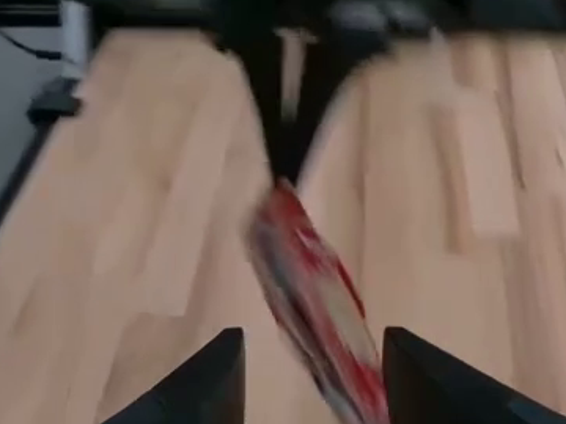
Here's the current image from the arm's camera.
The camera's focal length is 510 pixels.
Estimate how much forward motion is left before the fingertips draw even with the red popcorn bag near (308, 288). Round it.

The red popcorn bag near (308, 288): 5 cm.

